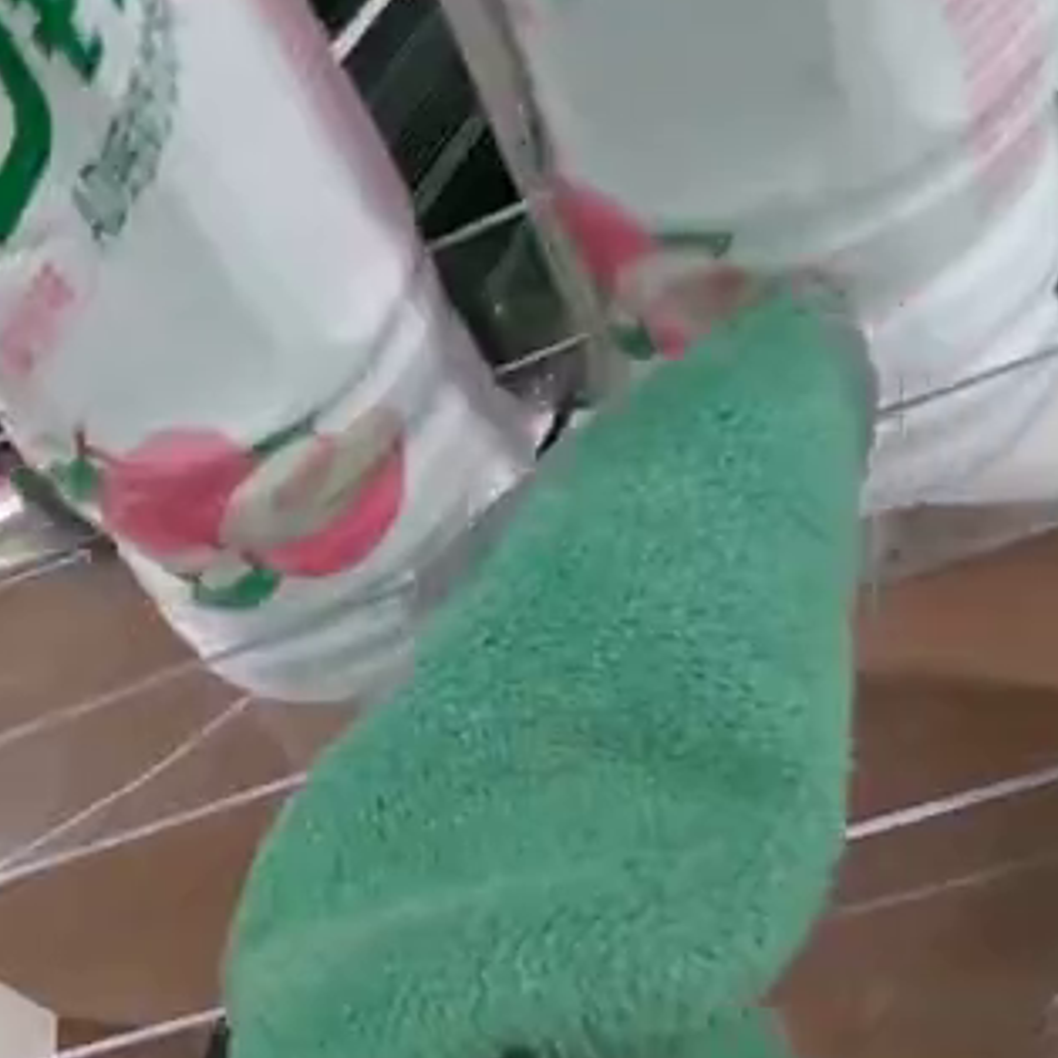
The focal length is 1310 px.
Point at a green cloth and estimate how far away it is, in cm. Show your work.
Pixel: (550, 874)
Edges: (249, 878), (841, 835)
Size in the image = sqrt((841 - 249)**2 + (878 - 835)**2) = 594 px
Actual size ~ 6.3 cm
Depth = focal length * actual size / size in the image = 1310 * 6.3 / 594 = 13.9 cm
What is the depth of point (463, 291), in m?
0.202
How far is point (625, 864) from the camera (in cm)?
13.1
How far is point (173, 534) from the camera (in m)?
0.177
